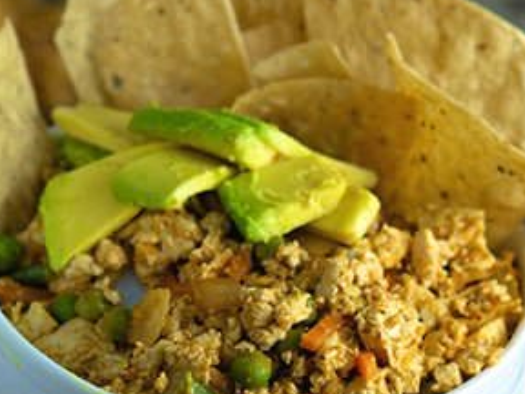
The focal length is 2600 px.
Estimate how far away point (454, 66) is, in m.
0.632
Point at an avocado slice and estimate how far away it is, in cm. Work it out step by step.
Pixel: (219, 134)
Endpoints: (133, 115), (308, 152)
Size in pixels = √((308 - 133)² + (152 - 115)²) = 179 px
Real size ≈ 4.1 cm
Distance from the camera = focal length · real size / size in pixels = 2600 · 4.1 / 179 = 59.6 cm
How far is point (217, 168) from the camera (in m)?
0.591
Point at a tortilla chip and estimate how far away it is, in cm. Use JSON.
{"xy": [412, 146], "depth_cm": 61.7}
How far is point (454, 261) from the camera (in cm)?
59.8
